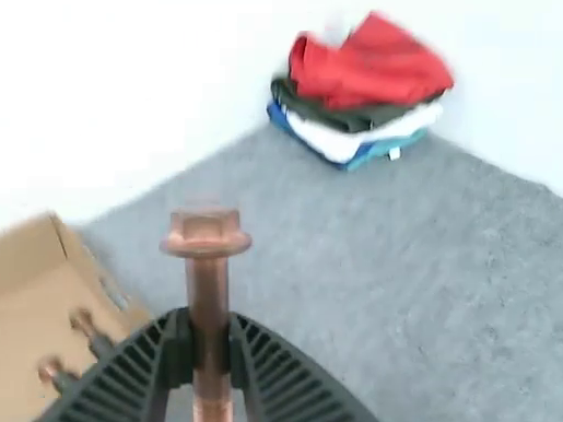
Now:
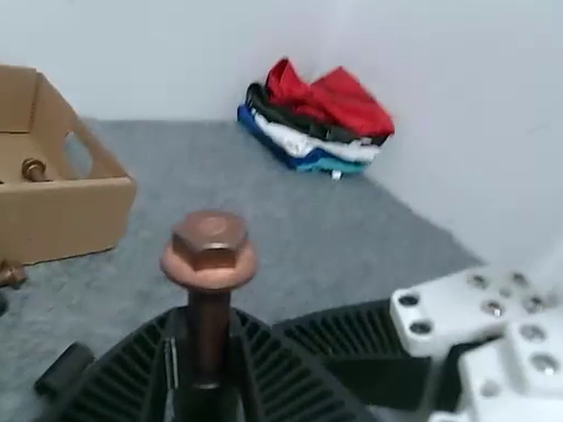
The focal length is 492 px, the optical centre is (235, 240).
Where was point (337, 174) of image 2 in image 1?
[395, 152]
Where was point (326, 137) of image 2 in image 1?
[370, 128]
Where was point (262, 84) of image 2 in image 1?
[285, 76]
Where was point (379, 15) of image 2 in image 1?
out of view
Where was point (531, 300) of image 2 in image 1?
out of view
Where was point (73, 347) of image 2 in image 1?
out of view
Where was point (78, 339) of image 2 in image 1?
out of view
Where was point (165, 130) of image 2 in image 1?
[197, 179]
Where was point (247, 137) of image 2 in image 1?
[285, 141]
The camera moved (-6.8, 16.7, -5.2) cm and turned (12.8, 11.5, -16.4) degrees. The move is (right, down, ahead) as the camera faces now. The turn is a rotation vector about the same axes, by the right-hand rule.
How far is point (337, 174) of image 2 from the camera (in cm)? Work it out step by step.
Match in image 1: (395, 152)
Lens distortion: small
Corrected for the turn = (395, 152) rotated by (-12.8, -11.5, 16.4) degrees = (293, 296)
Parallax in y = 296 − 174 = 122 px
Pixels from centre = 296 − 240 = 56 px
Depth = (focal length × move down − pixels from centre × move ahead) ÷ parallax = (492 × 16.7 − 56 × (-5.2)) ÷ 122 = (8216.4 − (-291.2)) ÷ 122 = 8507.6 ÷ 122 = 69.7 cm
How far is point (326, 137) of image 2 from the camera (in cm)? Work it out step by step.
Match in image 1: (370, 128)
Lens distortion: small
Corrected for the turn = (370, 128) rotated by (-12.8, -11.5, 16.4) degrees = (277, 267)
Parallax in y = 267 − 137 = 130 px
Pixels from centre = 267 − 240 = 27 px
Depth = (focal length × move down − pixels from centre × move ahead) ÷ parallax = (492 × 16.7 − 27 × (-5.2)) ÷ 130 = (8216.4 − (-140.4)) ÷ 130 = 8356.8 ÷ 130 = 64.3 cm
